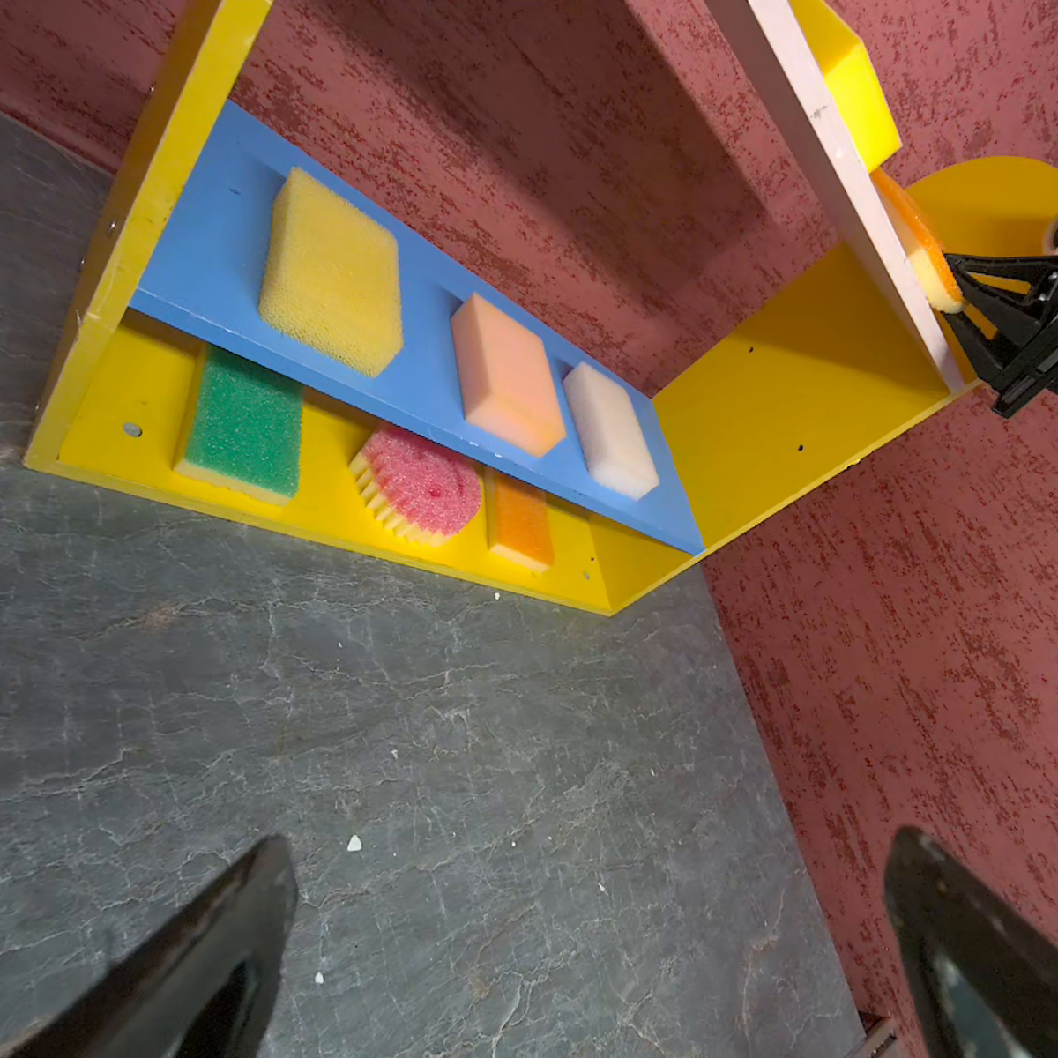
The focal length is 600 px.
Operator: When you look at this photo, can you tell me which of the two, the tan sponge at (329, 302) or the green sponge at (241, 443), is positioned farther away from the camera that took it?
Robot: the green sponge
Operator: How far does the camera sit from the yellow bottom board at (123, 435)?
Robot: about 14.3 in
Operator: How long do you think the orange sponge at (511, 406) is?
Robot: about 4.4 in
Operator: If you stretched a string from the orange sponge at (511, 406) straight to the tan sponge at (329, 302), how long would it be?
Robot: about 5.0 in
